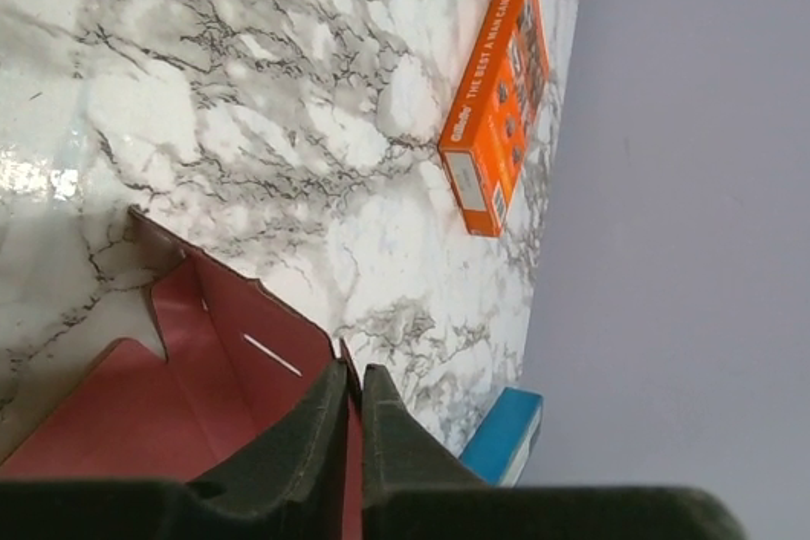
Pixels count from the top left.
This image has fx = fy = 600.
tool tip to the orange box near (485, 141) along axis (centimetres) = 25.2
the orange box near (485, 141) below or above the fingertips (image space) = above
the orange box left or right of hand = right
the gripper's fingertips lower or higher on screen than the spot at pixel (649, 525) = higher
